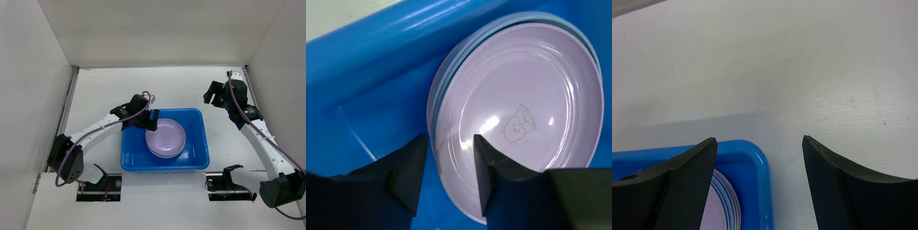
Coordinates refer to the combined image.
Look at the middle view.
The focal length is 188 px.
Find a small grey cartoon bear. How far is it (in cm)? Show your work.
Pixel: (516, 128)
Endpoints: (506, 137), (525, 119)
Apparent size = √((525 − 506)² + (137 − 119)²) = 26 px
Real size ≈ 3.1 cm
Depth = focal length × real size / apparent size = 188 × 3.1 / 26 = 22.4 cm
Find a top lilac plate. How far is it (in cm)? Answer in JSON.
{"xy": [531, 72], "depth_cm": 19.6}
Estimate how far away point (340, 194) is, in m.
0.046
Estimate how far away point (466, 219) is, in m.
0.295
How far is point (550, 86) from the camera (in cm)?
20.8
